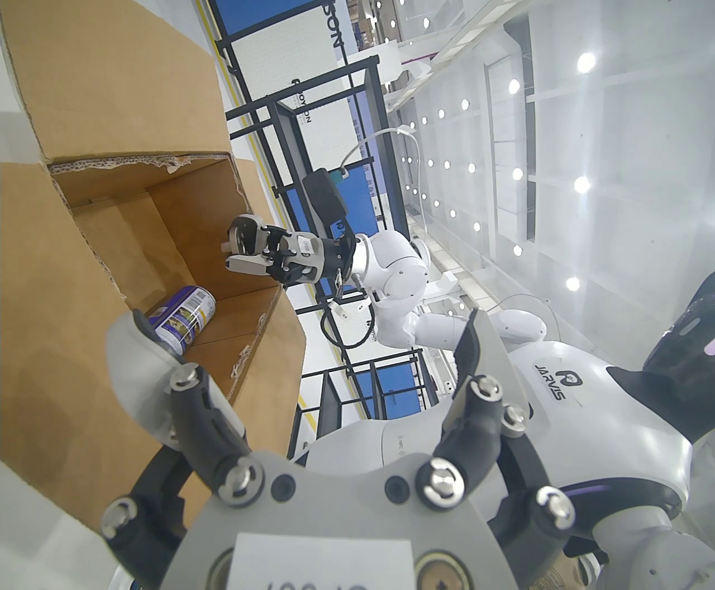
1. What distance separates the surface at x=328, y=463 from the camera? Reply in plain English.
The camera sees the surface at x=328, y=463 at a depth of 55 cm.
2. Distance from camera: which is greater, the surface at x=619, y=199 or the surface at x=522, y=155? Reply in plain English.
Between the surface at x=619, y=199 and the surface at x=522, y=155, the one lying at greater depth is the surface at x=522, y=155.
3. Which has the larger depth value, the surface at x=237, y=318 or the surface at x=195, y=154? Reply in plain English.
Given the surface at x=237, y=318 and the surface at x=195, y=154, the farther one from the lens is the surface at x=237, y=318.
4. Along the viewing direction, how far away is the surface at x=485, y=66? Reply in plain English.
The depth at the surface at x=485, y=66 is 433 cm.
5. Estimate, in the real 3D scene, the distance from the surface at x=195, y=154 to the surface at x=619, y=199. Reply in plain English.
The estimated distance from the surface at x=619, y=199 to the surface at x=195, y=154 is 514 cm.
